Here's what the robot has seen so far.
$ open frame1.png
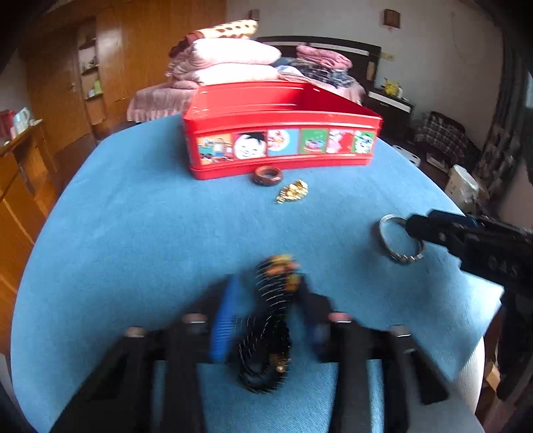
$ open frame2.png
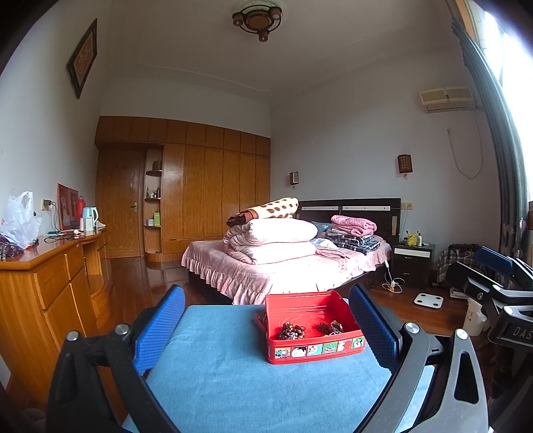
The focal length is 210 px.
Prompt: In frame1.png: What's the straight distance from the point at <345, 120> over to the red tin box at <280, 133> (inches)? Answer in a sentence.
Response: The actual distance between the point at <345, 120> and the red tin box at <280, 133> is close to 2.9 inches.

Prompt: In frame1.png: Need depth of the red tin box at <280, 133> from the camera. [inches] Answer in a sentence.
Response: Relative to the camera, the red tin box at <280, 133> sits at a depth of 7.2 inches.

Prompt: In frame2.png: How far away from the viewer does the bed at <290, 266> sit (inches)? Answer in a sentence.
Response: The bed at <290, 266> sits 53.7 inches from the camera.

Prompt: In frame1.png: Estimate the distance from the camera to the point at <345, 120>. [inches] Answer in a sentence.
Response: The distance between the lens and the point at <345, 120> is 7.3 inches.

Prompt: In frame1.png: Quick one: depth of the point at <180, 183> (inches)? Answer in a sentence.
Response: The depth at the point at <180, 183> is 7.8 inches.

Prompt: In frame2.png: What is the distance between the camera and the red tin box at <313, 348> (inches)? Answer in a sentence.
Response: Relative to the camera, the red tin box at <313, 348> sits at a depth of 14.1 inches.

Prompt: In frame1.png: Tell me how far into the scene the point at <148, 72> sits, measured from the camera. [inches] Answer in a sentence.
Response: The depth of the point at <148, 72> is 80.2 inches.

